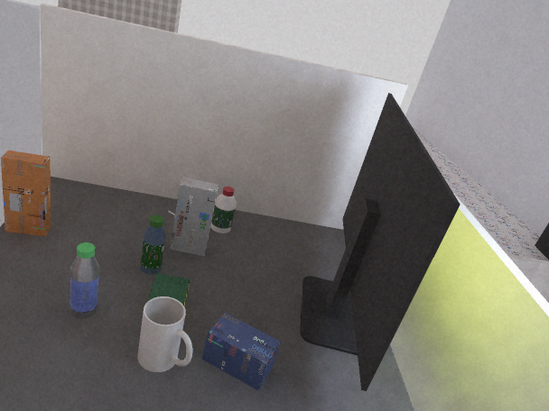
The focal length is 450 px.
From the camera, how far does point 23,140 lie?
5.568 ft

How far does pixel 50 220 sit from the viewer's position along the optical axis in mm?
1018

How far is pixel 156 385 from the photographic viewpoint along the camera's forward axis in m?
0.740

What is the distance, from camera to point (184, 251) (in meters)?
1.072

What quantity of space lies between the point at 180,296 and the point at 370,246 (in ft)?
1.262

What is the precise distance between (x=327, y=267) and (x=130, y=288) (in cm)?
50.0

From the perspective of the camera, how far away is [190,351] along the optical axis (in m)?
0.729

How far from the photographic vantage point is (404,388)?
871mm

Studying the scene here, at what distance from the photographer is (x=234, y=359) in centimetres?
77.7

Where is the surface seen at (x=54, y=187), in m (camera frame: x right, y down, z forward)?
(-0.594, -0.050, 1.186)

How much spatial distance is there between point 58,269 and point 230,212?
433 mm

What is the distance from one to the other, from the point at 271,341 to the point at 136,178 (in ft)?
2.194

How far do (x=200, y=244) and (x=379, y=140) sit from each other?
0.479 m

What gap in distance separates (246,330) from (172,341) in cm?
13.6

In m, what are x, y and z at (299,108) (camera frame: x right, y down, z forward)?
(0.064, -0.252, 1.174)

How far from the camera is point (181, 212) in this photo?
1.021m

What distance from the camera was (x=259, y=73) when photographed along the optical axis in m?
1.124

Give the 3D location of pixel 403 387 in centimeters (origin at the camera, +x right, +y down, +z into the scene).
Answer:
(24.5, 34.8, 87.5)
